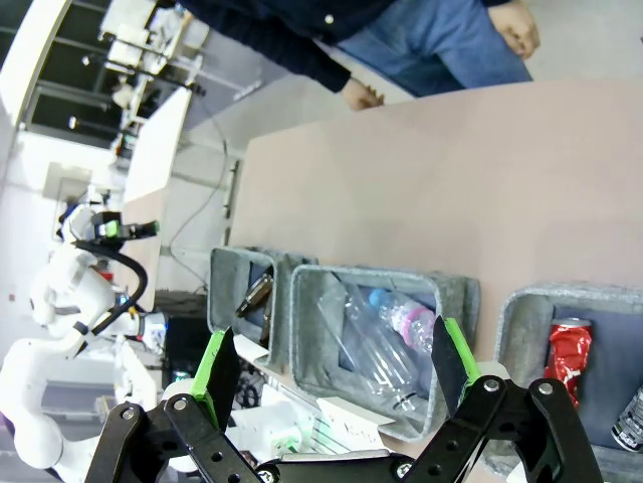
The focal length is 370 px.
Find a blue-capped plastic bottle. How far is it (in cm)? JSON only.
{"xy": [407, 316], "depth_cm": 49.2}
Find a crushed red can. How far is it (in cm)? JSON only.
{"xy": [570, 336], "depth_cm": 33.5}
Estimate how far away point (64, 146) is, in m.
4.210
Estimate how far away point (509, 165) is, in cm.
46.2
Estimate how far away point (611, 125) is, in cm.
34.6
